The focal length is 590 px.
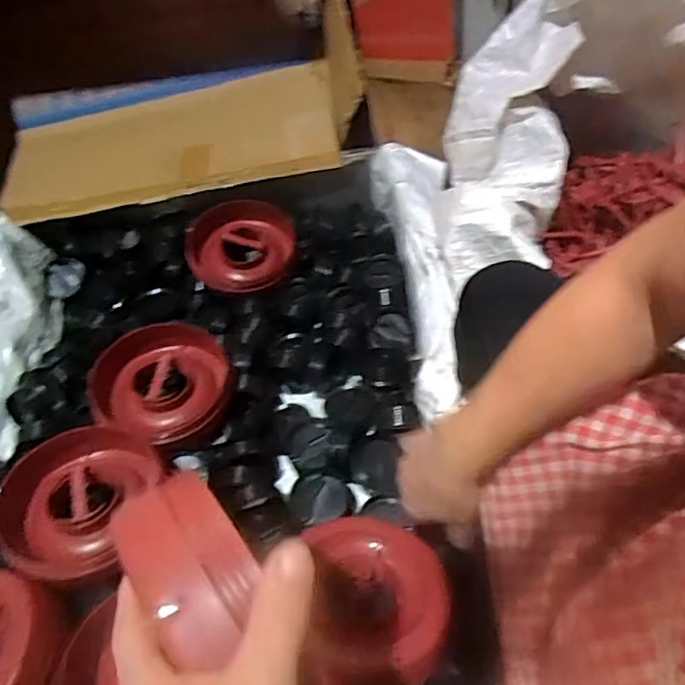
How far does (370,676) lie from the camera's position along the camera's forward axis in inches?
18.03

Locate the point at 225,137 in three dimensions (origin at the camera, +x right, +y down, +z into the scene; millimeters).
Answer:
(-193, -338, 976)

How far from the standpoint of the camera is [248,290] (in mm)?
872

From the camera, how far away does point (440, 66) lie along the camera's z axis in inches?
31.27

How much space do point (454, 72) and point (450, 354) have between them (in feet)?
1.435

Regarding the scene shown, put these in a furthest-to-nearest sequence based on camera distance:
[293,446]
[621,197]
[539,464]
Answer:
[293,446]
[621,197]
[539,464]

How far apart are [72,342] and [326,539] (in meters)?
0.522

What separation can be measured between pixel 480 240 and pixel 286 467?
0.354 meters

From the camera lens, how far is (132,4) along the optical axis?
111.0cm

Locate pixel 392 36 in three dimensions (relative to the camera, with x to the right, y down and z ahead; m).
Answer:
(0.069, -0.418, 0.809)

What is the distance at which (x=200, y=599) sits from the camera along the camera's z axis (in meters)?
0.251

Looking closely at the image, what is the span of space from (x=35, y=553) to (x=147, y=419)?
0.607 feet

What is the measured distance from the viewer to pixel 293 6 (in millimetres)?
1088

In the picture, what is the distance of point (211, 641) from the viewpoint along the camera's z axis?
0.780 ft

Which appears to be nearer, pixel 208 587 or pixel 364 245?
pixel 208 587

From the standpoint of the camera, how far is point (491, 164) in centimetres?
70.0

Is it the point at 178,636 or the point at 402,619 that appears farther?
the point at 402,619

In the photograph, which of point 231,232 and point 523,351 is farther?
point 231,232

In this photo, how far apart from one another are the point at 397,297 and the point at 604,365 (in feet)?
1.606

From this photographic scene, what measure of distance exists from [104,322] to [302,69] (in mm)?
526

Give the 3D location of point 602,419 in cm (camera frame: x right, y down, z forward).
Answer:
(19.3, 5.7, 44.0)

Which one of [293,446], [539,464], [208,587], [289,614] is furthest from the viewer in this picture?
[293,446]

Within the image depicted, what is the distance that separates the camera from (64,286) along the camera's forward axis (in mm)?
909
